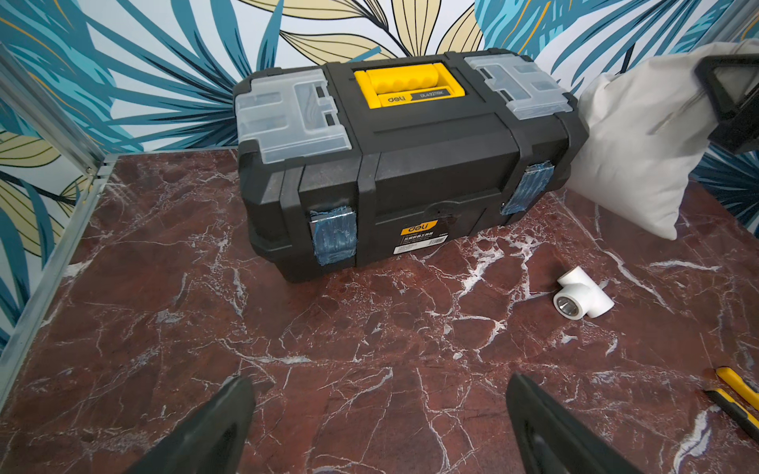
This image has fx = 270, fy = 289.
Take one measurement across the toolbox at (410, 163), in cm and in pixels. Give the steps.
True size ~ 37.3 cm
Edge pixels: (240, 178), (579, 149)
Apparent size = sqrt((579 - 240)**2 + (178 - 149)**2) = 340 px
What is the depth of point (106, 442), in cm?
26.5
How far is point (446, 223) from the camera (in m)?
0.363
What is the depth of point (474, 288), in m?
0.386
